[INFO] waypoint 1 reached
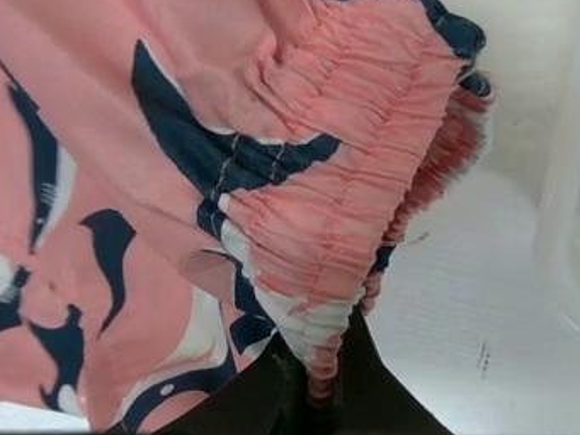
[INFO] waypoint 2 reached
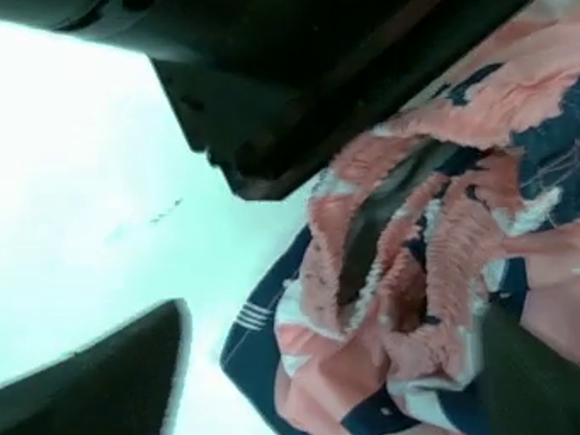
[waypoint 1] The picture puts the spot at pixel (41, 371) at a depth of 0.341 m.
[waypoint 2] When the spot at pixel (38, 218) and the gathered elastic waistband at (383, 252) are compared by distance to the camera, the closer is the gathered elastic waistband at (383, 252).
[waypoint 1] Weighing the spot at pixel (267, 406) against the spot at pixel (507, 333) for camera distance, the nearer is the spot at pixel (267, 406).
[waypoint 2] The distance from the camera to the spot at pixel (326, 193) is 0.229 m.
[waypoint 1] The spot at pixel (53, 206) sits 0.340 m from the camera.
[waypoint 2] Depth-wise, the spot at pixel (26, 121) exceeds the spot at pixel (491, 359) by 0.191 m.
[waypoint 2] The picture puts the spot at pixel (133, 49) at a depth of 0.144 m.
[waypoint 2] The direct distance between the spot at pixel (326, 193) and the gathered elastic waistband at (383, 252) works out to 0.030 m.
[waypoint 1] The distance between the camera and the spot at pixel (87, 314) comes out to 0.339 m.
